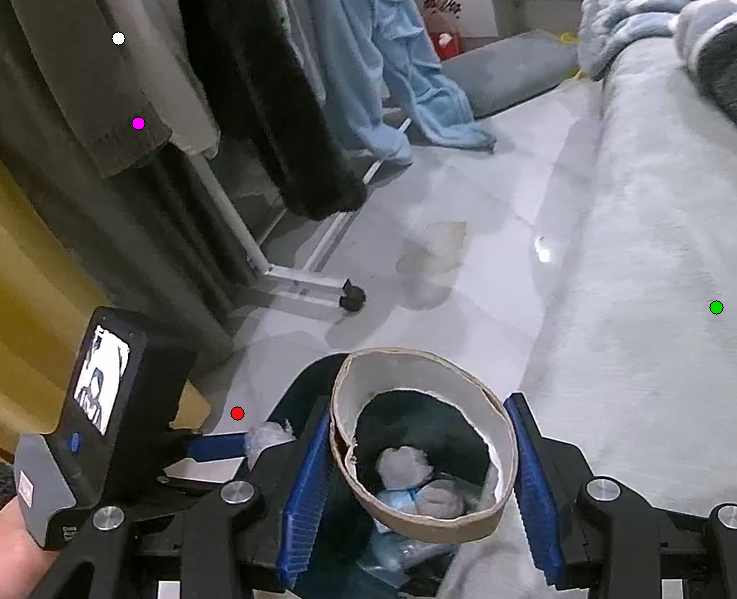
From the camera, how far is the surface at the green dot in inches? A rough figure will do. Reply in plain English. The image puts the surface at the green dot at a depth of 7 inches.
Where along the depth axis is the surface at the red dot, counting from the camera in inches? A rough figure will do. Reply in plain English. Relative to the camera, the surface at the red dot sits at a depth of 31 inches.
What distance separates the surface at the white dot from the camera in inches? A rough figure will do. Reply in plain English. The estimated depth of the surface at the white dot from the camera is 14 inches.
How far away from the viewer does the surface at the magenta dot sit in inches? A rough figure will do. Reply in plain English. The surface at the magenta dot lies at roughly 15 inches from the camera.
